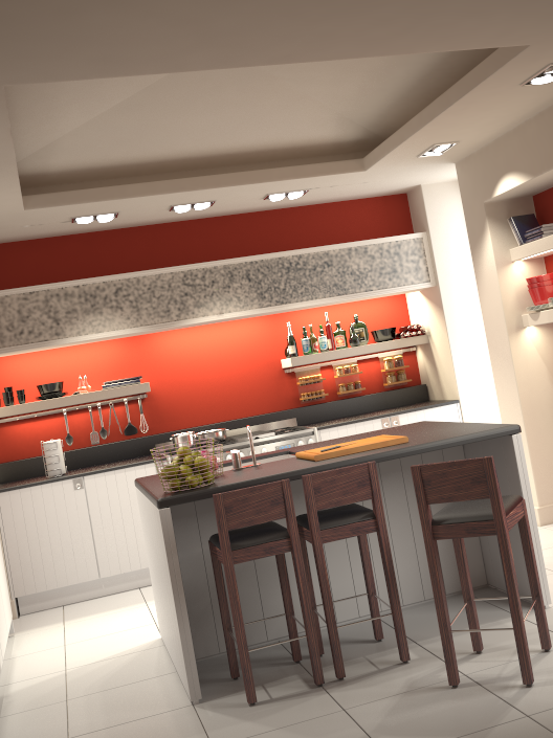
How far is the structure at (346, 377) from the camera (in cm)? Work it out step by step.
Endpoints: (345, 360), (351, 395)
Real size ≈ 34.2 cm
Size in the image = √((351 − 345)² + (395 − 360)²) = 36 px
Focal length ≈ 930 px
Depth = focal length × real size ÷ size in the image = 930 × 34.2 ÷ 36 = 883.5 cm
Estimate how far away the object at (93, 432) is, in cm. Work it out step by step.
Endpoints: (90, 406), (90, 444)
Real size ≈ 33.6 cm
Size in the image = 444 − 406 = 38 px
Depth = focal length × real size ÷ size in the image = 930 × 33.6 ÷ 38 = 822.3 cm
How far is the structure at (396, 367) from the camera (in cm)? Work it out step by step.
Endpoints: (391, 351), (397, 386)
Real size ≈ 34.8 cm
Size in the image = √((397 − 391)² + (386 − 351)²) = 36 px
Depth = focal length × real size ÷ size in the image = 930 × 34.8 ÷ 36 = 899.0 cm
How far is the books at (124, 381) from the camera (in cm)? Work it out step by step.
Endpoints: (102, 385), (141, 378)
Real size ≈ 34.9 cm
Size in the image = √((141 − 102)² + (385 − 378)²) = 40 px
Depth = focal length × real size ÷ size in the image = 930 × 34.9 ÷ 40 = 811.4 cm
